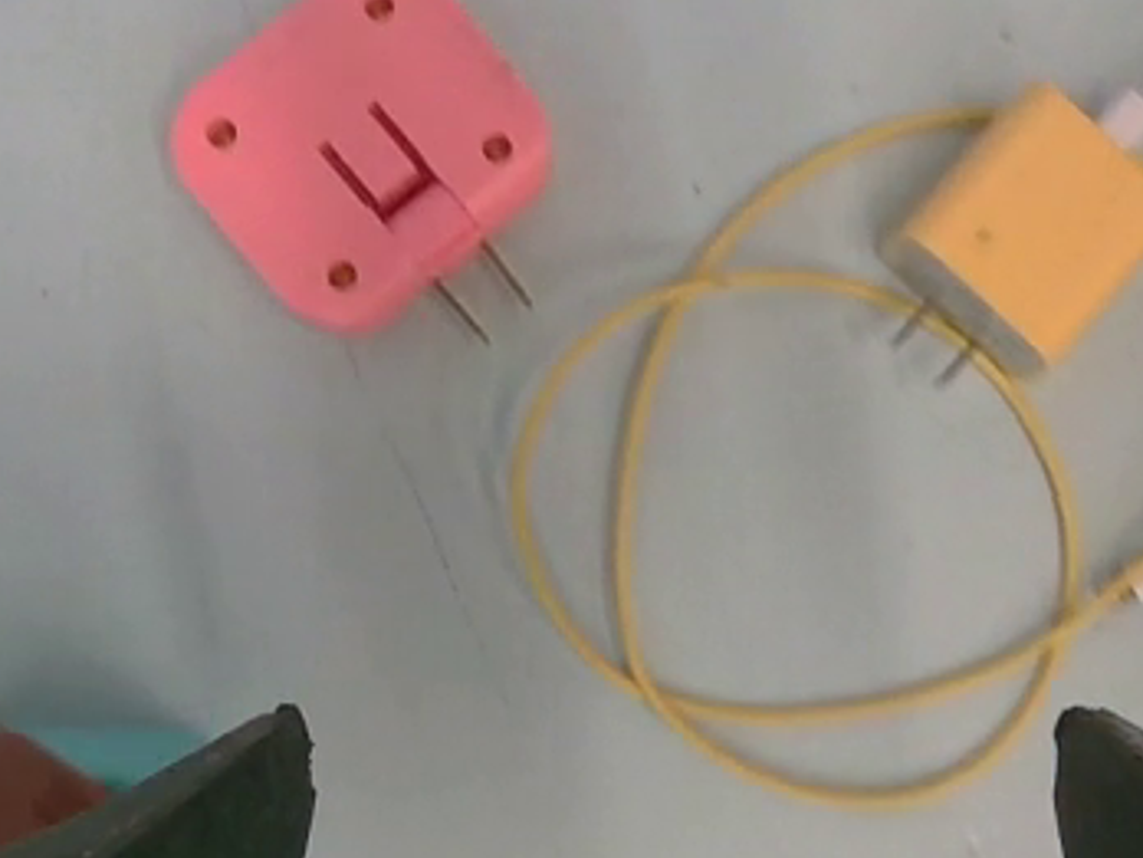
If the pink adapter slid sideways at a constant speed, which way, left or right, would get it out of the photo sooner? Left.
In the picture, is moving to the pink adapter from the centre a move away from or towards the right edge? Away from.
